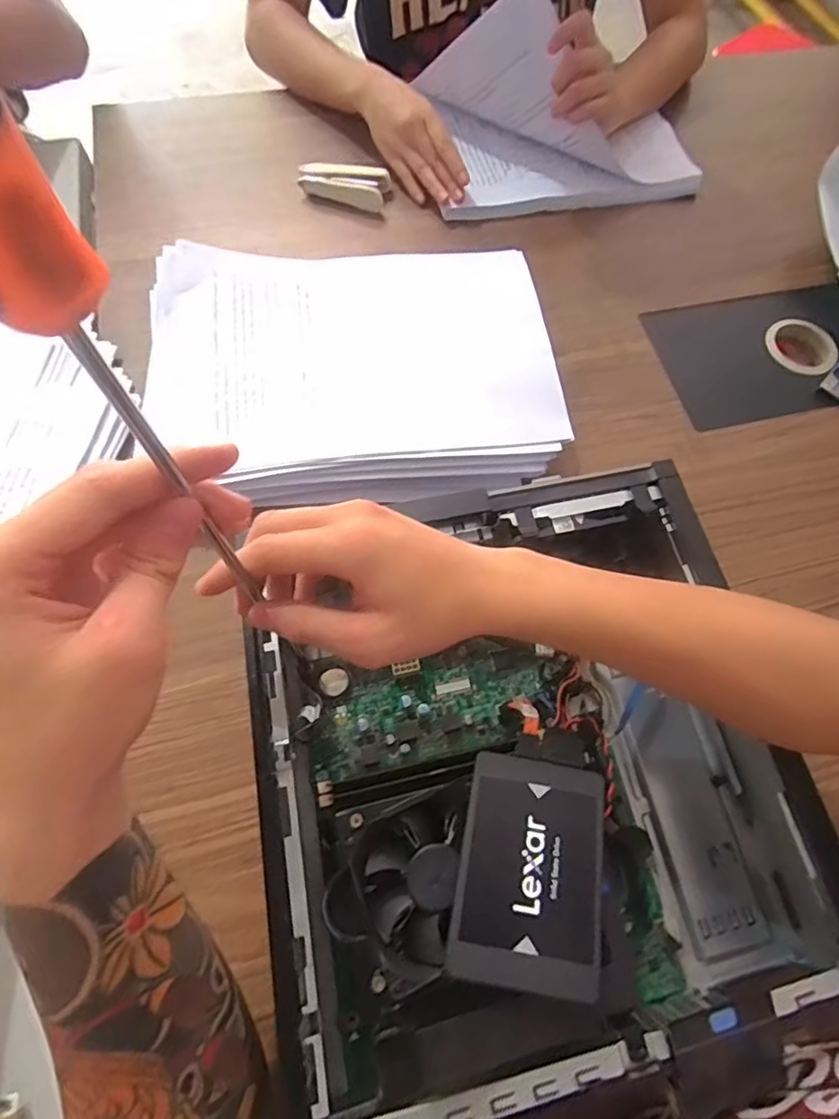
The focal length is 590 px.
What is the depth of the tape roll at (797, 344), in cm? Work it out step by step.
Endpoints: (765, 347), (838, 348)
True size ≈ 7.3 cm
Apparent size = √((838 − 765)² + (348 − 347)²) = 73 px
Distance from the camera = focal length × true size / apparent size = 590 × 7.3 / 73 = 59.0 cm
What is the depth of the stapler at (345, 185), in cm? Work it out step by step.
Endpoints: (298, 183), (393, 191)
True size ≈ 10.3 cm
Apparent size = √((393 − 298)² + (191 − 183)²) = 95 px
Distance from the camera = focal length × true size / apparent size = 590 × 10.3 / 95 = 64.0 cm
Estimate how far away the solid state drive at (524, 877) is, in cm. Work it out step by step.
Endpoints: (527, 756), (527, 994)
True size ≈ 11.6 cm
Apparent size = 994 − 756 = 238 px
Distance from the camera = focal length × true size / apparent size = 590 × 11.6 / 238 = 28.8 cm
